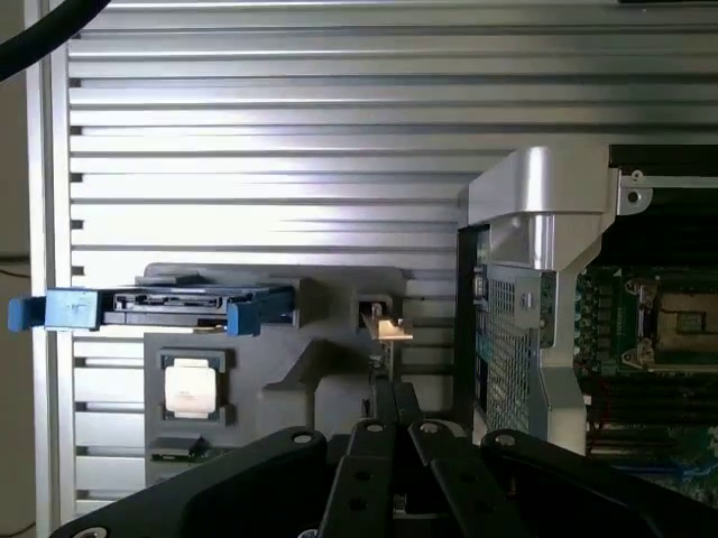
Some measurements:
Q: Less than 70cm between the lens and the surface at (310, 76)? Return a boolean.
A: true
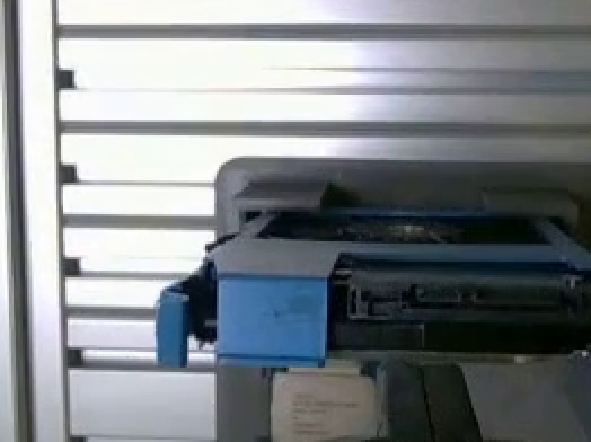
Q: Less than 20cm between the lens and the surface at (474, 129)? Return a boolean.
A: false
